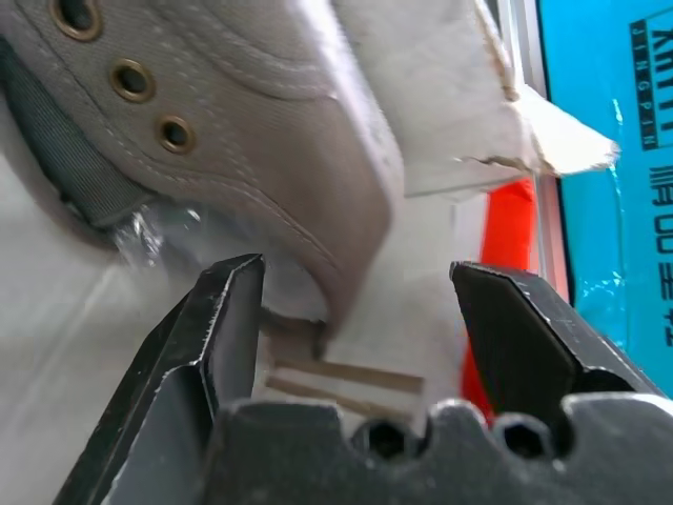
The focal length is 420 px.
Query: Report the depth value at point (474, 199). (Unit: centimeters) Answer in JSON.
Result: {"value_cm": 12.5}
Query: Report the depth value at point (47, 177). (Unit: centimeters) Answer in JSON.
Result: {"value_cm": 9.6}
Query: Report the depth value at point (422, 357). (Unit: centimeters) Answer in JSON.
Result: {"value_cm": 11.7}
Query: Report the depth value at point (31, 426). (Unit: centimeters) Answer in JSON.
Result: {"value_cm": 9.2}
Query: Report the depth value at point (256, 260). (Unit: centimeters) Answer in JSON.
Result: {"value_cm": 9.6}
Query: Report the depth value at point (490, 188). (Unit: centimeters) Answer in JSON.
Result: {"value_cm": 12.0}
